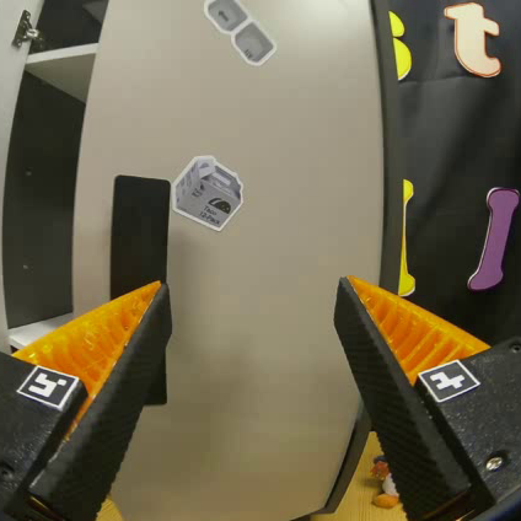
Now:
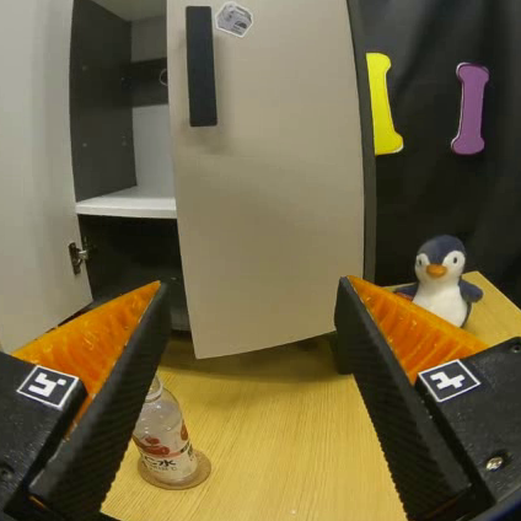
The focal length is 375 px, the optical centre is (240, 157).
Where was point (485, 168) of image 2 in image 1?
[500, 305]
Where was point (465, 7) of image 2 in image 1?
[501, 118]
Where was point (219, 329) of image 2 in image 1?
[150, 515]
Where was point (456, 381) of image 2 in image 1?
on the gripper
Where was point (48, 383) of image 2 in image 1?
on the gripper
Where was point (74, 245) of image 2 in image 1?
hidden
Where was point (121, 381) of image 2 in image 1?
on the gripper
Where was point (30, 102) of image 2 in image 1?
out of view
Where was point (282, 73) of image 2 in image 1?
[259, 286]
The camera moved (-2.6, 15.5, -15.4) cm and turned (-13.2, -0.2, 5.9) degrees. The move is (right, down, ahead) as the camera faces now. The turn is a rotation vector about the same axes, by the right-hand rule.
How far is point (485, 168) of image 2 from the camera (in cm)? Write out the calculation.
In image 1: (500, 305)
Lens distortion: too large to triangulate
Depth by eye ≈ 88.3 cm
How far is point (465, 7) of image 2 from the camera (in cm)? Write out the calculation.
In image 1: (501, 118)
Lens distortion: too large to triangulate
Depth by eye ≈ 86.2 cm
